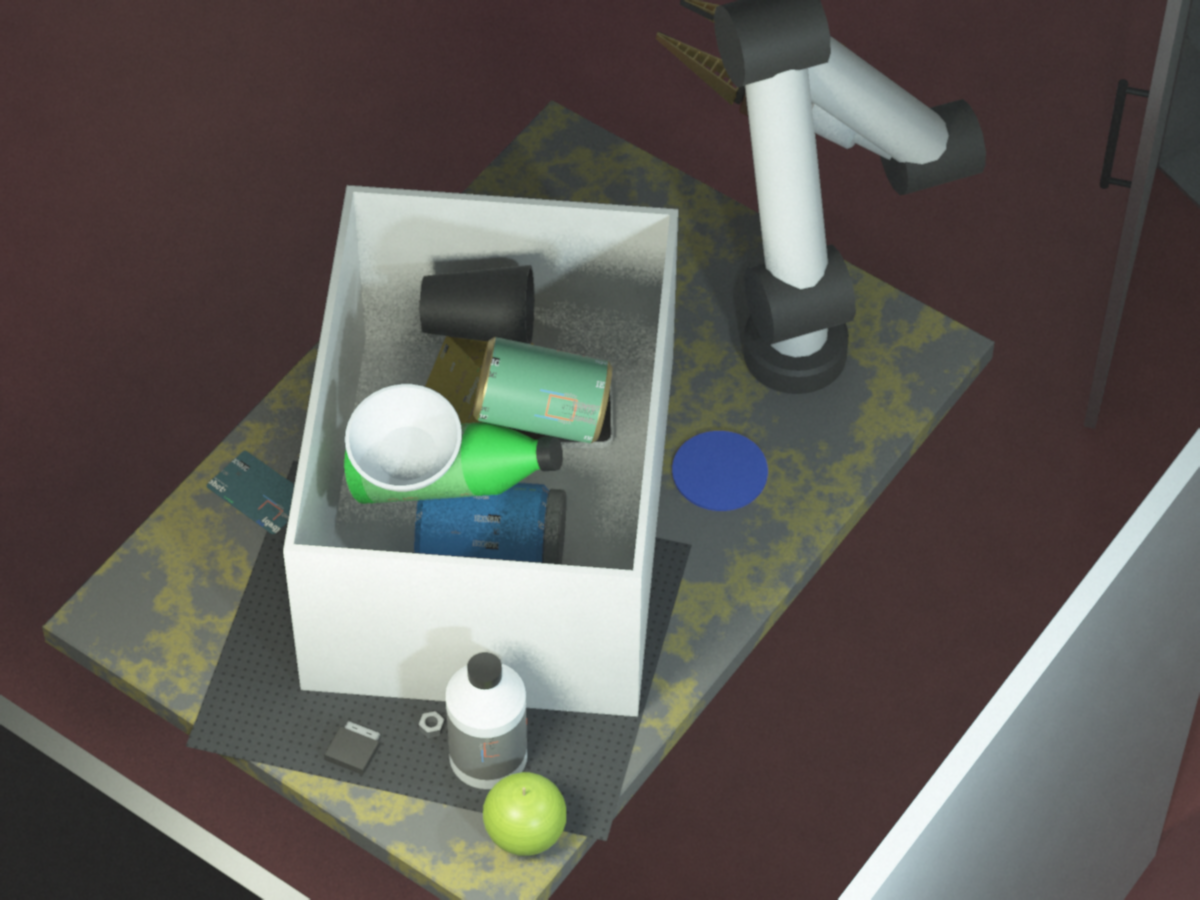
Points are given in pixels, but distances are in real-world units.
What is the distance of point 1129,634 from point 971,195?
1.365 meters

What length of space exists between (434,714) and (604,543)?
0.240m

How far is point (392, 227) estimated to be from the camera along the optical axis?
125.22 inches

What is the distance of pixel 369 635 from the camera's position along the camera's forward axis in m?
3.011

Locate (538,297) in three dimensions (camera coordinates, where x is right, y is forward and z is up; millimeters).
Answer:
(-57, 3245, 142)

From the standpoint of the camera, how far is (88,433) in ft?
13.612

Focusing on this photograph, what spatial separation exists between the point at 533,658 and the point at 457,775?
0.126 metres

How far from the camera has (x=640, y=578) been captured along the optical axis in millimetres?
2901

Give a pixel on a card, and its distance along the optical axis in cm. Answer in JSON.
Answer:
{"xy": [255, 491], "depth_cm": 321.9}

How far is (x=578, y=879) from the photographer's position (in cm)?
380.0

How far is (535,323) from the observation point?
3277mm

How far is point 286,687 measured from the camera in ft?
10.156

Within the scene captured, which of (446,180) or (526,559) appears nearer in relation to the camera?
(526,559)

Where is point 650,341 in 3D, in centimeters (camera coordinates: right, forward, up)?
(4.8, 328.4, 10.2)

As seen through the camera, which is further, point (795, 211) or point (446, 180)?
point (446, 180)

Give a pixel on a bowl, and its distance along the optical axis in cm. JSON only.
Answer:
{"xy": [403, 437], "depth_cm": 305.5}

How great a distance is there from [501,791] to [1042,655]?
1.553 ft

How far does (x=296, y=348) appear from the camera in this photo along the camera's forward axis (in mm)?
4225

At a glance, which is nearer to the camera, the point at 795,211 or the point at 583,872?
the point at 795,211
